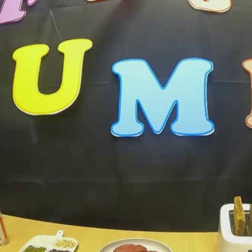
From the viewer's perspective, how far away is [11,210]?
3.061ft

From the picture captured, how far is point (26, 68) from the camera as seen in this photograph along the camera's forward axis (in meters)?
0.933

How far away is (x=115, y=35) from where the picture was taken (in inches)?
36.08

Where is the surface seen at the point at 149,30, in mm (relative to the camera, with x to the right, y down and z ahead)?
(70, -427, 905)

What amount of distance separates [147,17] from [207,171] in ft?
2.391

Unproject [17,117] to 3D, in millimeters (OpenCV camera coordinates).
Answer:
(-444, -49, 931)

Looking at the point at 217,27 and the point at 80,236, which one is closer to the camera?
the point at 80,236

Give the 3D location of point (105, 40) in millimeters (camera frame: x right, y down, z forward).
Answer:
(-97, -379, 919)

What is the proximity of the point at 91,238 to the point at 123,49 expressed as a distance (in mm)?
763

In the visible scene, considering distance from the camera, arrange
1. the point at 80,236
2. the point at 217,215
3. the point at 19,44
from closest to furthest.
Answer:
1. the point at 80,236
2. the point at 217,215
3. the point at 19,44

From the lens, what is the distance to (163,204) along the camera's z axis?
87.2 centimetres

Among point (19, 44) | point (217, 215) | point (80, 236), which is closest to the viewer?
point (80, 236)

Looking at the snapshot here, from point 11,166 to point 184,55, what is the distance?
84.0cm

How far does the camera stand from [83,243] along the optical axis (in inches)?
26.75

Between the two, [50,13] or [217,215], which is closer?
[217,215]

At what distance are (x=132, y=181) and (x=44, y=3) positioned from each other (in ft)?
3.210

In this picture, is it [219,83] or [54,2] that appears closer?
[219,83]

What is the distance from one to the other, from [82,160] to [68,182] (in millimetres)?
110

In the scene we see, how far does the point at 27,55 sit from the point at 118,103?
46.6cm

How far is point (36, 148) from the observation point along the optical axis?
924 mm

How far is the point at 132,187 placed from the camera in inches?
34.87

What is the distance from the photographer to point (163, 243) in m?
0.656

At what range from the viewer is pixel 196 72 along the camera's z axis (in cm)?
87.3
